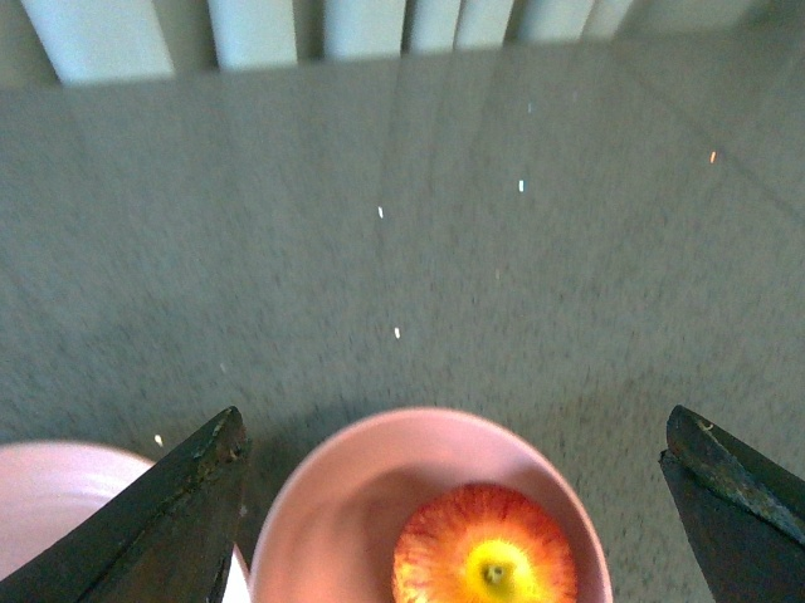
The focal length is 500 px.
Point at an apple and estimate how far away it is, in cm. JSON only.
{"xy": [482, 543], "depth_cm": 18.2}
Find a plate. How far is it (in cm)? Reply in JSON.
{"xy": [54, 483], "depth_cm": 21.4}
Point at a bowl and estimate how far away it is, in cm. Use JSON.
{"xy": [340, 514], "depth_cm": 22.0}
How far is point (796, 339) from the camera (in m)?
0.350
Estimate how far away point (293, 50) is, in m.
0.452
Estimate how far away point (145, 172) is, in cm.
35.7
